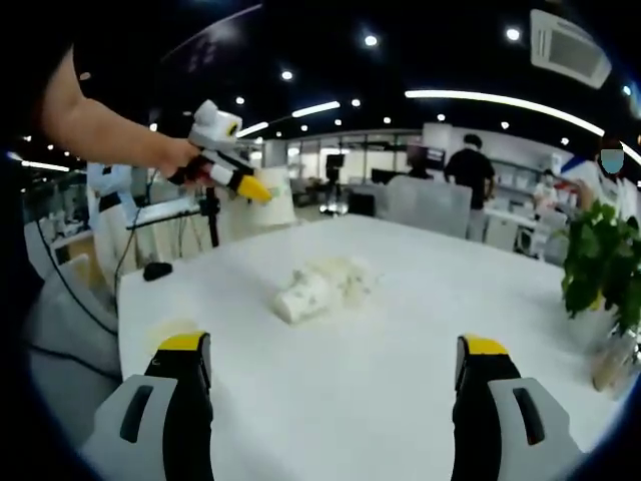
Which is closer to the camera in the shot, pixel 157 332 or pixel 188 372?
pixel 188 372

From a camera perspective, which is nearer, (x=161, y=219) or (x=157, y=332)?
(x=157, y=332)

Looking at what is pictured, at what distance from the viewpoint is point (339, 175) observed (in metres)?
4.982

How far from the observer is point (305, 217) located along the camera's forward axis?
15.381ft

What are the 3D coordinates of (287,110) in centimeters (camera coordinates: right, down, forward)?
(-105.9, -332.9, 447.8)

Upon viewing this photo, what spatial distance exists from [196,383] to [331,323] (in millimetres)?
312

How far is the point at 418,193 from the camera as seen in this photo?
1039 millimetres

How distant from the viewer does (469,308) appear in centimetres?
37.7

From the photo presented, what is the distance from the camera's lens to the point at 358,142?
18.086 ft

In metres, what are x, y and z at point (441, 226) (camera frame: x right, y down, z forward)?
(0.562, -0.086, 0.972)

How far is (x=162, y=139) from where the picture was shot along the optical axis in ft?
0.775

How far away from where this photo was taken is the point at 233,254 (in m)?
0.628

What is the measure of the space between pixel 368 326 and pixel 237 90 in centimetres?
452.7

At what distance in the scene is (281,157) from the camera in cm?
551.5

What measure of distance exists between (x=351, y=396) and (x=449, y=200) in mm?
1011

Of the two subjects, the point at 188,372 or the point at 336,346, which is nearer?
the point at 188,372

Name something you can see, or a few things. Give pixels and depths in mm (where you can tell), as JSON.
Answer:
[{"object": "potted plant", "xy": [595, 276]}, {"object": "toppled paper cup", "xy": [303, 295], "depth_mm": 344}]

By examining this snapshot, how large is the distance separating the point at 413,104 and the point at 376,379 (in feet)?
16.559
